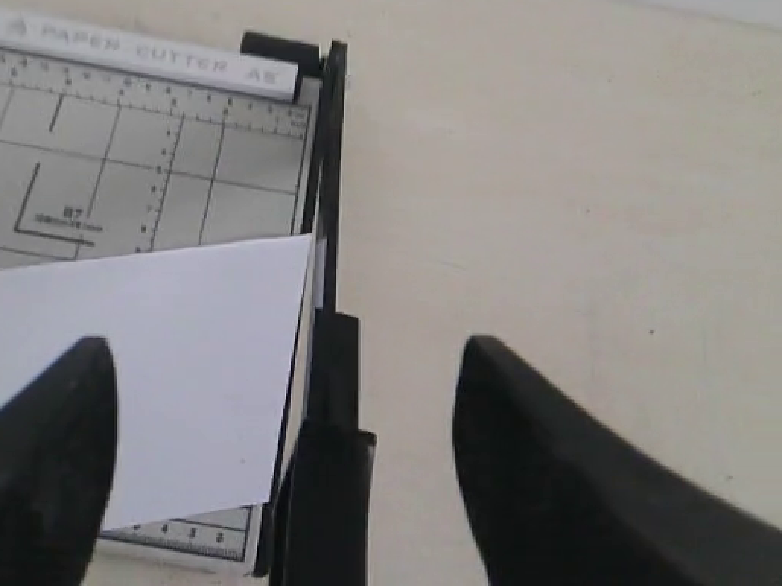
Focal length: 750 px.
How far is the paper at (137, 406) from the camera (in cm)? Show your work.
Actual span ≈ 10.5 cm
Edge pixels: (120, 257), (150, 520)
Apparent span = √((150 - 120)² + (520 - 257)²) = 265 px
Distance = focal length · actual span / apparent span = 750 · 10.5 / 265 = 29.7 cm
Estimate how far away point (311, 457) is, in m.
0.187
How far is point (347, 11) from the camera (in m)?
0.461
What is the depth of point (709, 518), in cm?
7.1
